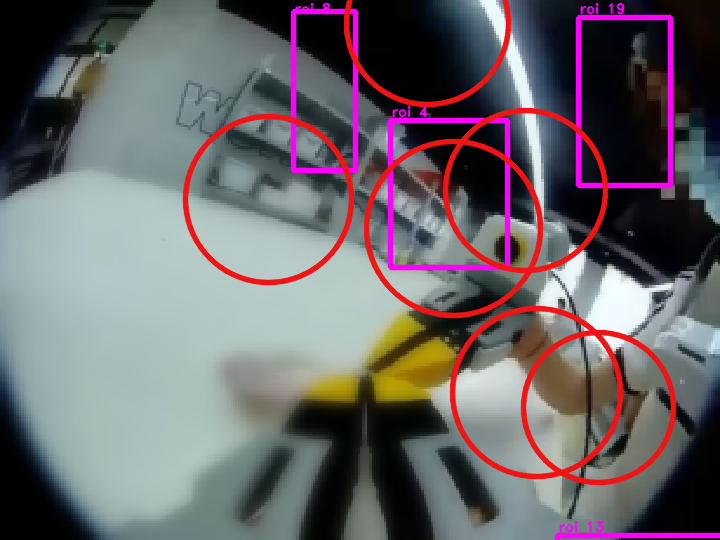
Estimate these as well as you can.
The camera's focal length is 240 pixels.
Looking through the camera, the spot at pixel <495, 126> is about two hundred forty-one centimetres away.
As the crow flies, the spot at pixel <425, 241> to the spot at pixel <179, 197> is three hundred fifty-three centimetres.
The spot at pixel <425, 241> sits three hundred seventy-four centimetres from the camera.
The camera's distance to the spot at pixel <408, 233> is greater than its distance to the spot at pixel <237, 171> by one hundred sixty-five centimetres.
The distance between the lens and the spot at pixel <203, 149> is one hundred twenty-six centimetres.
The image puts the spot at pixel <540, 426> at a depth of twenty-three centimetres.
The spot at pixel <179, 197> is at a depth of sixty centimetres.
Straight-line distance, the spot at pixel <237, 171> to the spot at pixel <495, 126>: three hundred eleven centimetres.
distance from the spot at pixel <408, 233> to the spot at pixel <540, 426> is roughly three hundred eighteen centimetres
